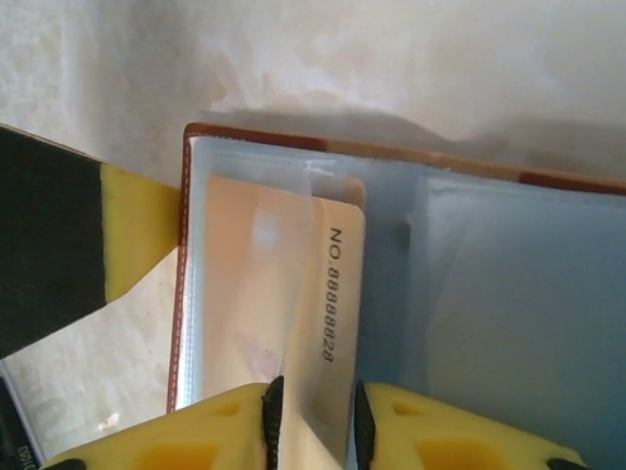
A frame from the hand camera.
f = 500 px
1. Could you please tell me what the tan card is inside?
A clear plastic sleeve
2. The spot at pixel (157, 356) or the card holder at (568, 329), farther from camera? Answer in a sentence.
Ranking the spot at pixel (157, 356) and the card holder at (568, 329) by depth, the farther comes out as the spot at pixel (157, 356).
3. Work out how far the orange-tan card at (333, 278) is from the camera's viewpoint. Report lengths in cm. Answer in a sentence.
In this image, the depth of the orange-tan card at (333, 278) is roughly 10.0cm.
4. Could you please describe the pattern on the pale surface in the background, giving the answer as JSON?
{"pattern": "mottled, marble-like"}
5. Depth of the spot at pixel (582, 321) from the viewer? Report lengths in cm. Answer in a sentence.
In this image, the depth of the spot at pixel (582, 321) is roughly 7.5cm.
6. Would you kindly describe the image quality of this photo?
The photo is slightly soft and grainy, with somewhat dim lighting.
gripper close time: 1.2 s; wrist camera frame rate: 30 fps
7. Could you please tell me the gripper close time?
The gripper close time is 1.2 s.
